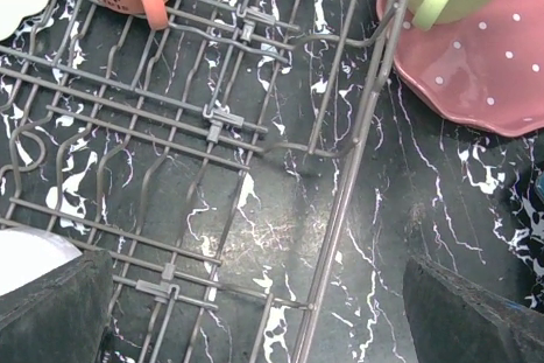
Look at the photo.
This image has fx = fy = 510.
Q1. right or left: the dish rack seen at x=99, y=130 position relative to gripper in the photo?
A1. left

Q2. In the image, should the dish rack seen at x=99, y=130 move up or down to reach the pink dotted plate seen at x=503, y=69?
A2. up

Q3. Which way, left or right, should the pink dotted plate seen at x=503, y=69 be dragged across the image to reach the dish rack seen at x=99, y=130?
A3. left

